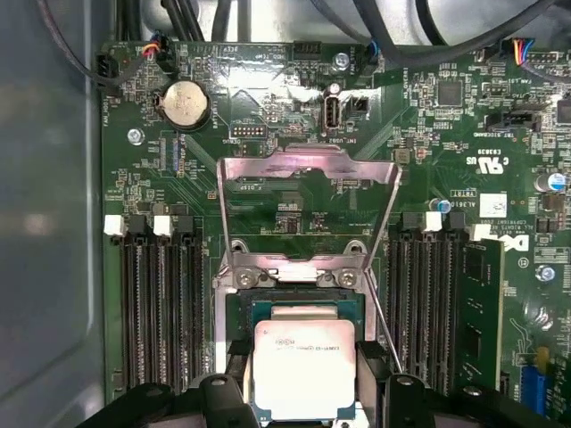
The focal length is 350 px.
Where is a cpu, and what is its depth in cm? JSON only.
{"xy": [303, 366], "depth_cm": 14.6}
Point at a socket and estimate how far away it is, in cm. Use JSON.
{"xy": [237, 314], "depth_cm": 16.7}
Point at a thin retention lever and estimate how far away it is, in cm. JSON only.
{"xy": [387, 333], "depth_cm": 17.1}
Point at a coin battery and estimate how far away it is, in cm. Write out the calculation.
Location: (186, 102)
Edges: (168, 86), (201, 120)
Size in pixels = √((201 − 168)² + (120 − 86)²) = 47 px
True size ≈ 2.1 cm
Depth = focal length × true size / size in pixels = 350 × 2.1 / 47 = 15.6 cm
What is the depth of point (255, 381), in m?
0.14
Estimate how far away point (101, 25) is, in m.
0.17
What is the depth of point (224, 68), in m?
0.17
